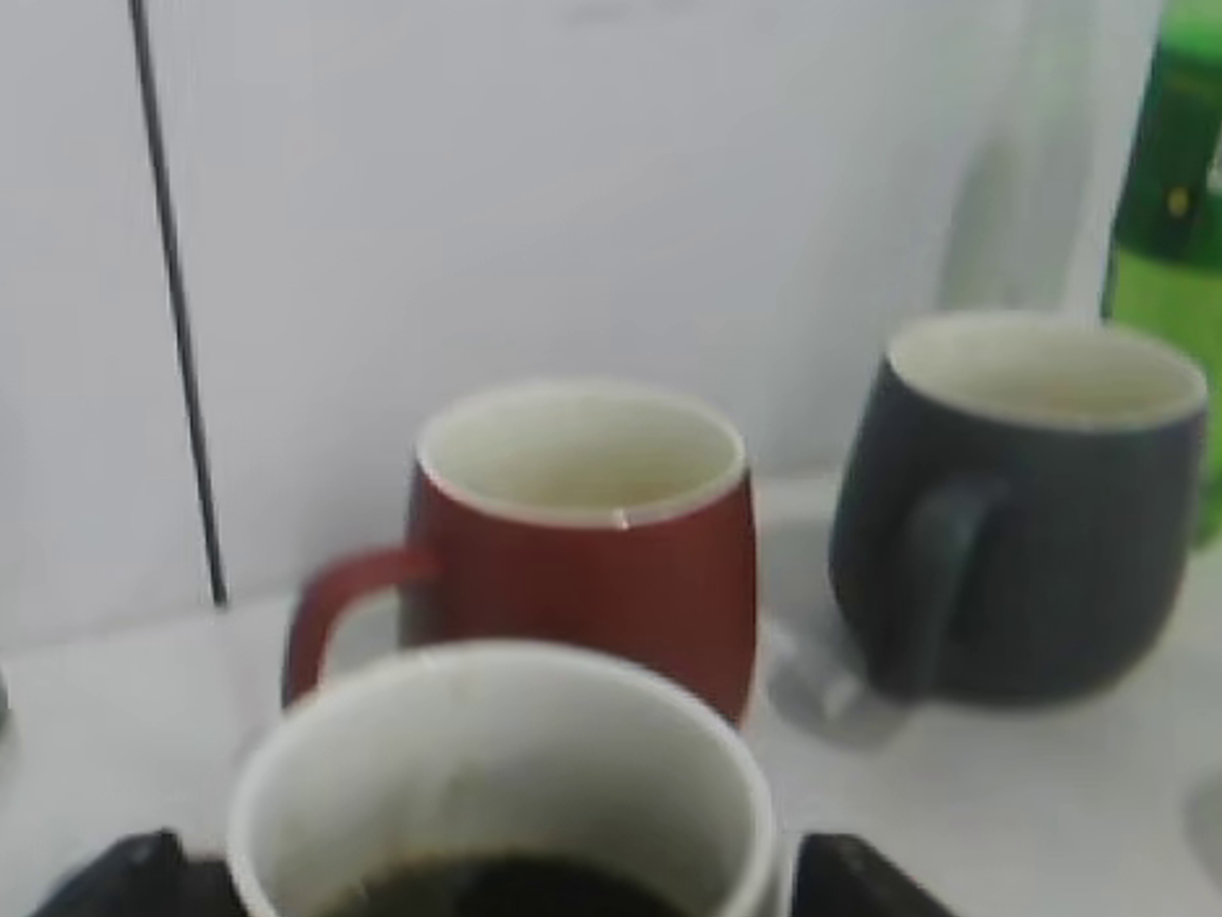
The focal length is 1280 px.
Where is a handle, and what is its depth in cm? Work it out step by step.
Location: (949, 519)
Opposite edges: (884, 692), (966, 481)
Size in the image = √((966 − 884)² + (692 − 481)²) = 226 px
True size ≈ 5.4 cm
Depth = focal length × true size ÷ size in the image = 1280 × 5.4 ÷ 226 = 30.6 cm
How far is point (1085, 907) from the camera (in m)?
0.283
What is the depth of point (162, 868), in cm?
10.9
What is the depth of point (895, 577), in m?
0.304
